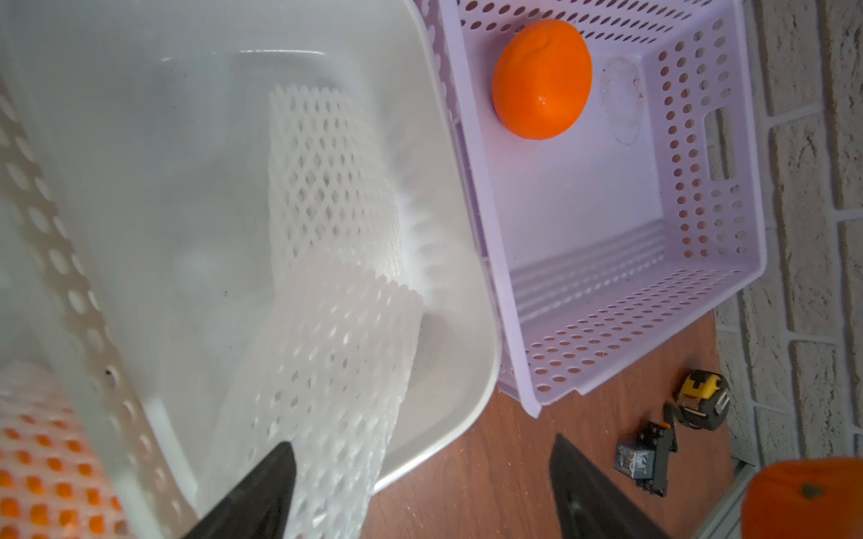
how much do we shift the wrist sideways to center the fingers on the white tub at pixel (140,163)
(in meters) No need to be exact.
left by 0.15 m
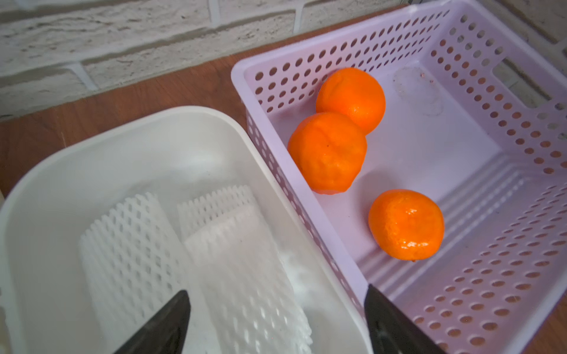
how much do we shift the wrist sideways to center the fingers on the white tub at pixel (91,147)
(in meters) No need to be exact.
left by 0.14 m
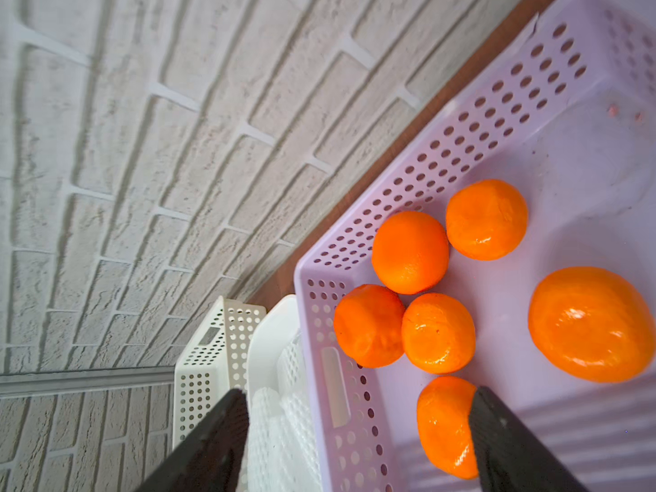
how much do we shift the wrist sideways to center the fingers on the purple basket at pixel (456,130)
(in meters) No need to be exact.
right by 0.08 m
